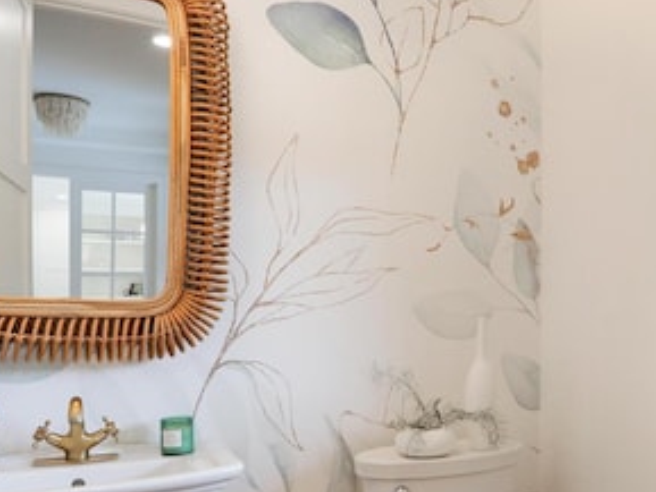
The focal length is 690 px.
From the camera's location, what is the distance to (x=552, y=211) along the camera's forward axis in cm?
196

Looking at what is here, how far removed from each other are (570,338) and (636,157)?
531 millimetres

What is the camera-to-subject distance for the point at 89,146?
1664 mm

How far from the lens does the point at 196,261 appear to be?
1.65 m

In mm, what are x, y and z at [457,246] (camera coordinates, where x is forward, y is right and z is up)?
(1916, 364, 0)

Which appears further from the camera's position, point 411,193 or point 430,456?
point 411,193

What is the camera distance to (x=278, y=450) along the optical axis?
1.70m

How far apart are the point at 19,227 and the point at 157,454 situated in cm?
54

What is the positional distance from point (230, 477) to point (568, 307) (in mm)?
1033

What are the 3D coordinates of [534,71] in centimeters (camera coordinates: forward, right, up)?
(205, 62, 52)

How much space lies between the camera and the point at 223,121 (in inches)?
67.3

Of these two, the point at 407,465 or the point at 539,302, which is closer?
the point at 407,465

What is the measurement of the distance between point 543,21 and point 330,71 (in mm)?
696

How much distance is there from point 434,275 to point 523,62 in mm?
699

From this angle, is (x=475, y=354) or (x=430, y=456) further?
(x=475, y=354)

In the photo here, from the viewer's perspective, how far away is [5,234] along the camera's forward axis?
62.5 inches

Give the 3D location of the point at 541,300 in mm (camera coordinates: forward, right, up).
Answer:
(1975, 632, -159)

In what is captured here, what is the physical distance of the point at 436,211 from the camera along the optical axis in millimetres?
1910

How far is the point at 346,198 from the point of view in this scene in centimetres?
183

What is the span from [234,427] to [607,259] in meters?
1.02

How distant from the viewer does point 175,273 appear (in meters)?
1.64
